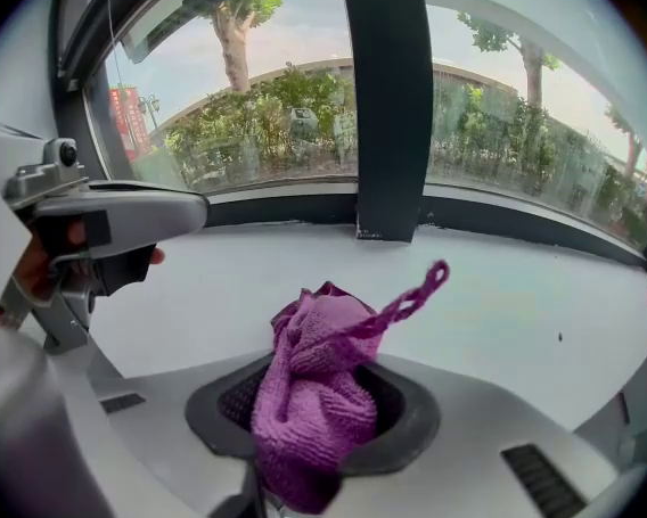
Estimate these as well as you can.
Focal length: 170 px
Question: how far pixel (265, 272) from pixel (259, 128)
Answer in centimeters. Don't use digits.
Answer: Twenty-eight centimetres.

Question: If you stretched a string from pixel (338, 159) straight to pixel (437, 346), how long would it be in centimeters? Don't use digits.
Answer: Thirty-one centimetres.

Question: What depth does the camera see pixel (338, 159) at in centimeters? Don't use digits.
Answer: Twenty-nine centimetres.

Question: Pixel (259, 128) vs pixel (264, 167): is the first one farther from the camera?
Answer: No.

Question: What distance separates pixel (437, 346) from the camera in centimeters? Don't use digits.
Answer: Twelve centimetres.

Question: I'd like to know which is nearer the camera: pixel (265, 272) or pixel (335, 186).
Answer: Pixel (265, 272).

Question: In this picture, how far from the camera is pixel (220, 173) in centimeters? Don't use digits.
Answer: Thirty-four centimetres.

